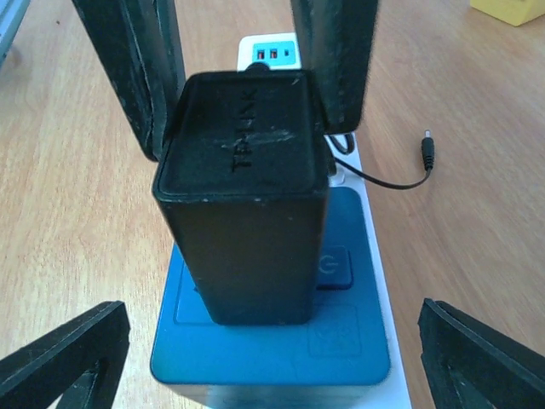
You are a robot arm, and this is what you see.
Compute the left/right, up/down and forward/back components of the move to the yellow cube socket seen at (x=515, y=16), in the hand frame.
Shift 22.6 cm right, 9.3 cm up and 28.5 cm forward.
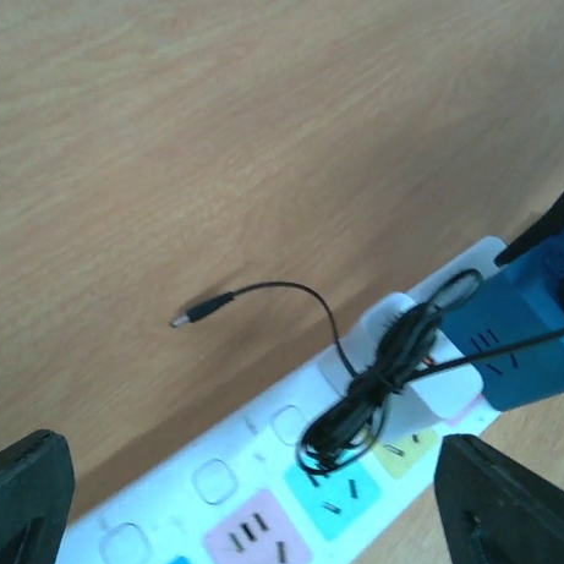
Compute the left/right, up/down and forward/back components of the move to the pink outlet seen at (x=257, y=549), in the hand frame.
Shift 0.1 cm right, 11.9 cm down and 6.5 cm forward.
